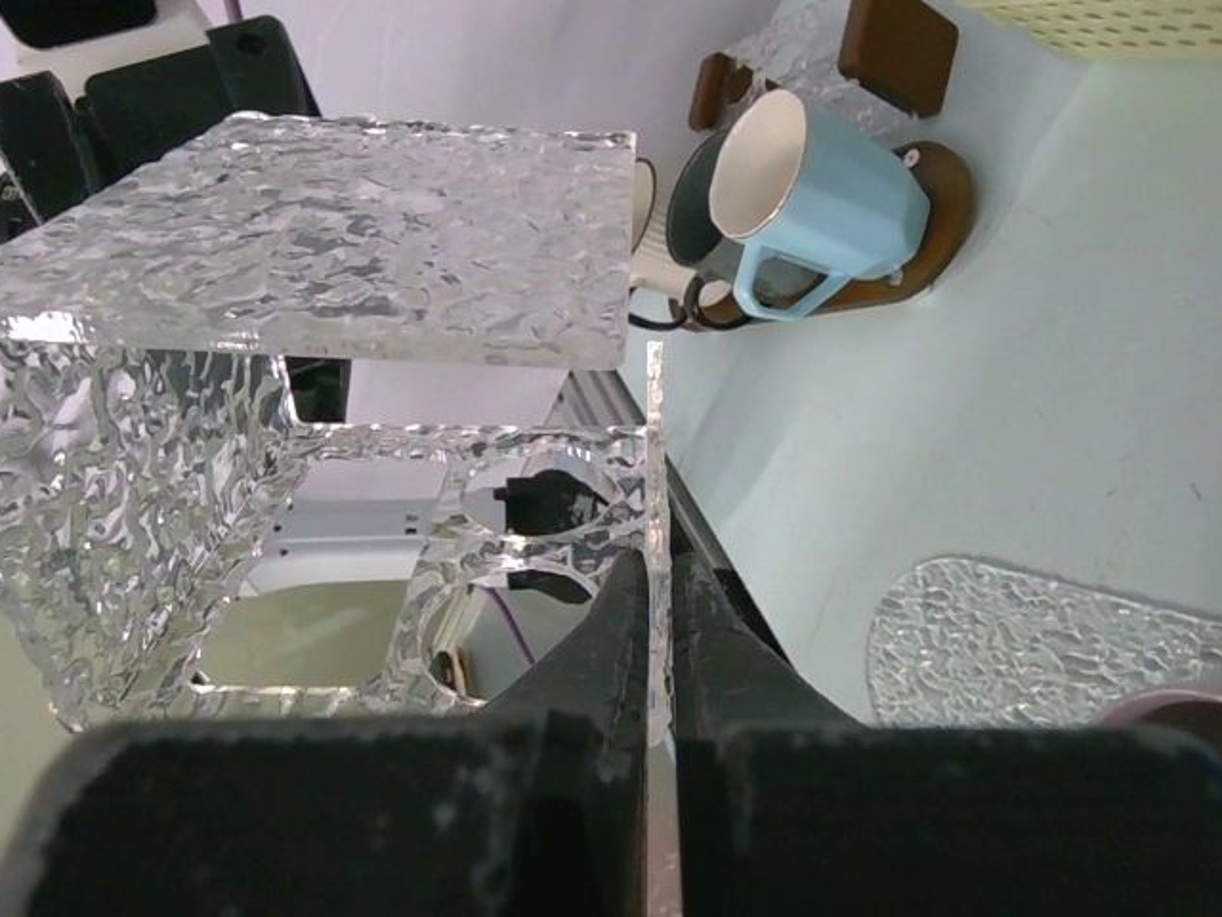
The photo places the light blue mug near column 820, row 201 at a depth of 16.9 in.
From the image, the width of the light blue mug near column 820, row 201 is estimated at 4.0 in.
